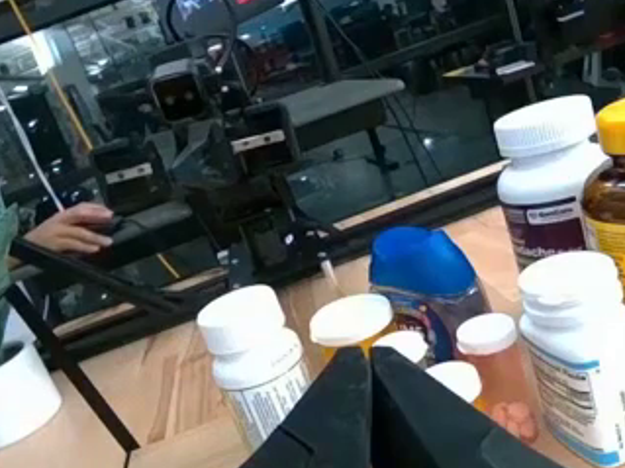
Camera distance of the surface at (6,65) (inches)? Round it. 135 inches.
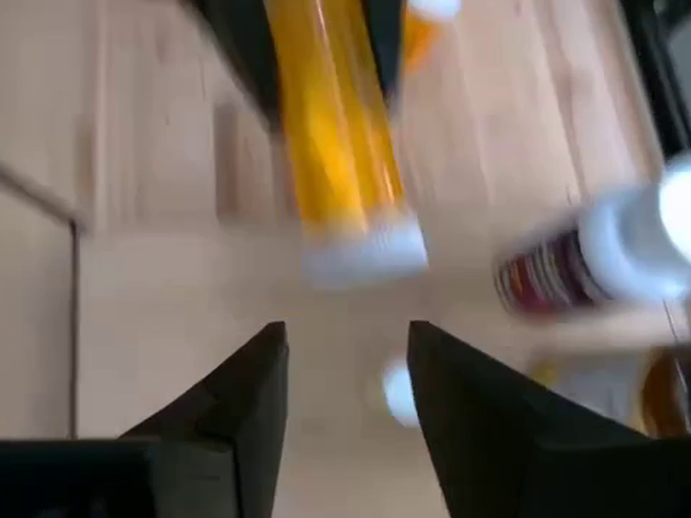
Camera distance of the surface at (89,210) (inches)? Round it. 12 inches.
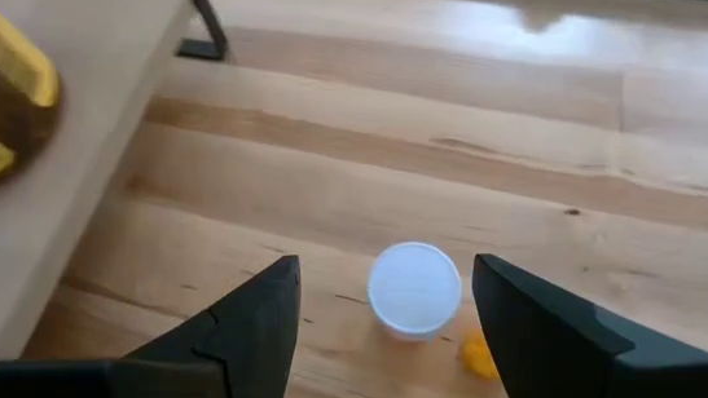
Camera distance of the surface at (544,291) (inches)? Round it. 3 inches.
